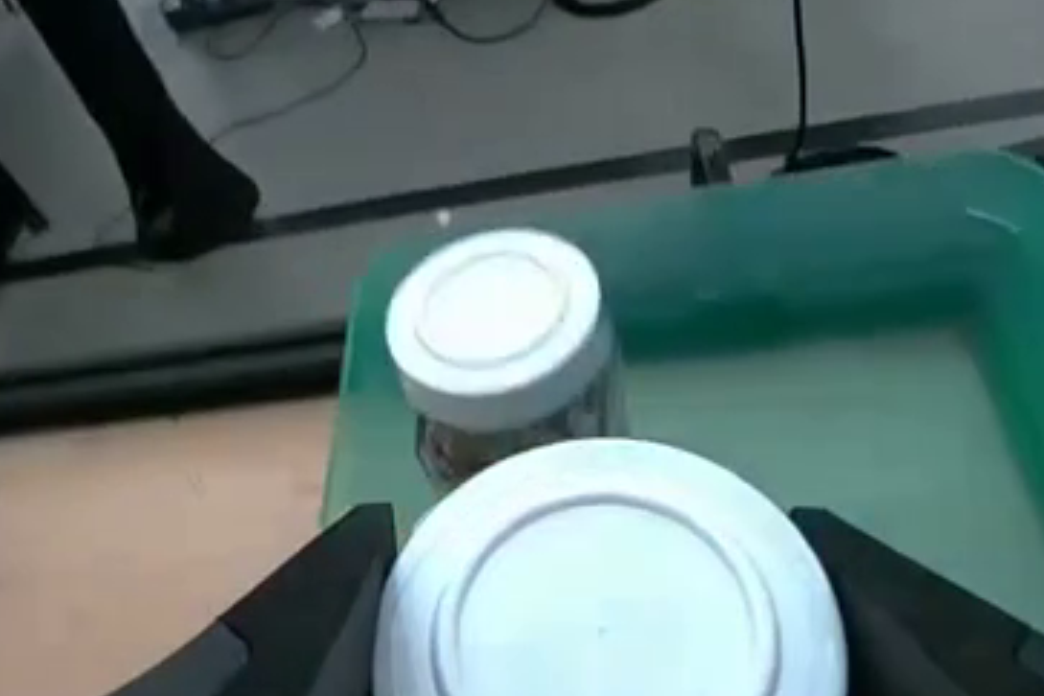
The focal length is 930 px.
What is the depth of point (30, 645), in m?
0.29
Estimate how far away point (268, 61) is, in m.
2.22
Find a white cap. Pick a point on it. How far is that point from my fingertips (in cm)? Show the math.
Where the fingertips would meet: pixel (601, 543), depth ≈ 10.9 cm
White cap: pixel (496, 332), depth ≈ 18.3 cm
Ahead = object depth - fingertip depth = 18.3 - 10.9 = 7.4 cm
Right of the fingertips ≈ -1.4 cm
Down from the fingertips ≈ -2.9 cm
Straight-line distance = √(ahead² + right² + down²) = √(7.4² + (-1.4)² + (-2.9)²) = 8.1 cm
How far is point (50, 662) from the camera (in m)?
0.29
